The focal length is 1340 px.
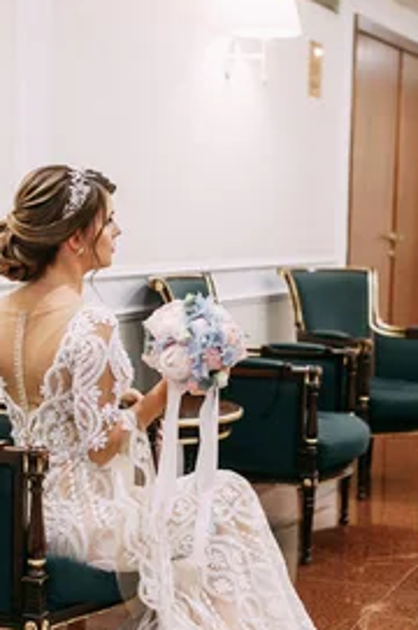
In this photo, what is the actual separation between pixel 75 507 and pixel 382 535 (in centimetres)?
249

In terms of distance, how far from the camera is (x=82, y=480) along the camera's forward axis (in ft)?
10.6

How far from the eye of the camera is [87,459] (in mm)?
3200

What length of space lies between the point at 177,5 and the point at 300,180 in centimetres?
168

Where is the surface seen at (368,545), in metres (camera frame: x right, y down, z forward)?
(0.63, 0.91, 5.26)

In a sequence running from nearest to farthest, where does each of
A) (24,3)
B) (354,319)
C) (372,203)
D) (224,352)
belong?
(224,352) < (24,3) < (354,319) < (372,203)

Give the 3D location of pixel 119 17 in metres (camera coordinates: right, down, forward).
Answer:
(-0.34, -1.12, 5.14)

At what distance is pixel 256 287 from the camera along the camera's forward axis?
21.6 ft

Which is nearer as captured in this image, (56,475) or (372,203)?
(56,475)

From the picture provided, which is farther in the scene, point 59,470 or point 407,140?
point 407,140

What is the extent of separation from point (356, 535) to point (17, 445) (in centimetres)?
249

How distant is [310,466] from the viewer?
499cm

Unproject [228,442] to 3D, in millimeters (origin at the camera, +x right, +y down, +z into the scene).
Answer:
(77, 497, 5180)

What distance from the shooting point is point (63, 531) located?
317cm

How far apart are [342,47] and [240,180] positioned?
1.57 m

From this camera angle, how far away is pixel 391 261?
858 centimetres

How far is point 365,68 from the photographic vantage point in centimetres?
791

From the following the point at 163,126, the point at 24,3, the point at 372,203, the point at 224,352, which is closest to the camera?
the point at 224,352

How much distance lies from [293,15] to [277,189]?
3.73 feet

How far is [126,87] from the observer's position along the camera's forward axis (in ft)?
17.1

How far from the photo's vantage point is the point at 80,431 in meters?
3.16

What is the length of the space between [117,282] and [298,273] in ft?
5.03

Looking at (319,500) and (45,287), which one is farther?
(319,500)
